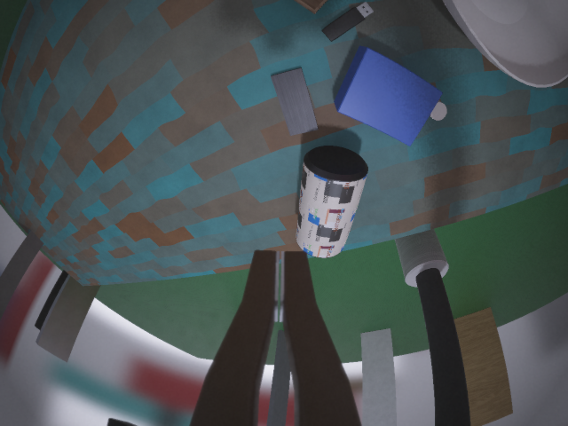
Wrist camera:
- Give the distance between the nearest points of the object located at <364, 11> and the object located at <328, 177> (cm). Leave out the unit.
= 11.1
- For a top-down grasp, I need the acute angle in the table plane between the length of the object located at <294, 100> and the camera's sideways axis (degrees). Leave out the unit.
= 73
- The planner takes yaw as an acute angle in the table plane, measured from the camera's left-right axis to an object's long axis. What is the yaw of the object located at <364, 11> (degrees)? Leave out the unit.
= 43
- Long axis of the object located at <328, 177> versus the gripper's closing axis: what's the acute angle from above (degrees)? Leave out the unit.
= 90
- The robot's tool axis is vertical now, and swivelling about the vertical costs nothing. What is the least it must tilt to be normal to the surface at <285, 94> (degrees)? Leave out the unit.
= 0
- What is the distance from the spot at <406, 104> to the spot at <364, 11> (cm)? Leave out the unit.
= 9.4
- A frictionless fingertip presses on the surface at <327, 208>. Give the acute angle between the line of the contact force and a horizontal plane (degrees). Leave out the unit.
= 79
